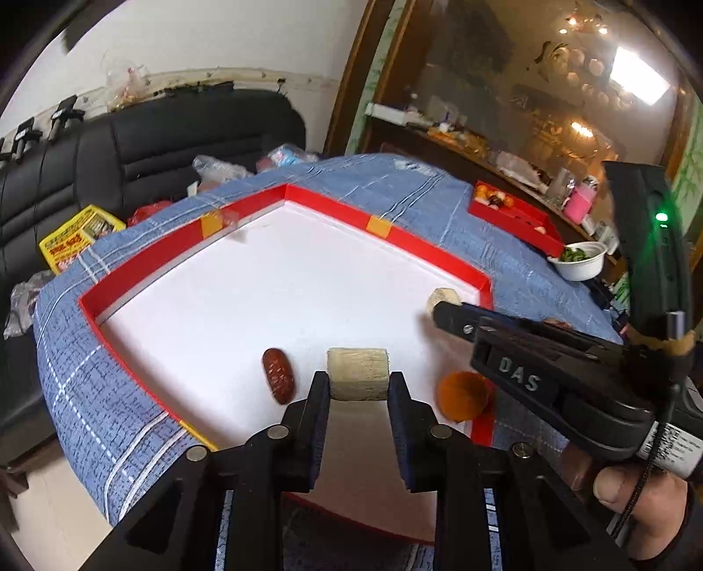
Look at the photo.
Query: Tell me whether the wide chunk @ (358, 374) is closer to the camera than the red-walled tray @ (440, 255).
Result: yes
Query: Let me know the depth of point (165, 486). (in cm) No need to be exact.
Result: The depth is 5 cm.
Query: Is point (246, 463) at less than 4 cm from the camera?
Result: no
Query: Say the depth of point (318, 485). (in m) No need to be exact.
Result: About 0.12 m from the camera.
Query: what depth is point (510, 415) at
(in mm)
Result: Maybe 182 mm.
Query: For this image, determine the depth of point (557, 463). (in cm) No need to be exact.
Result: Somewhere near 15 cm.
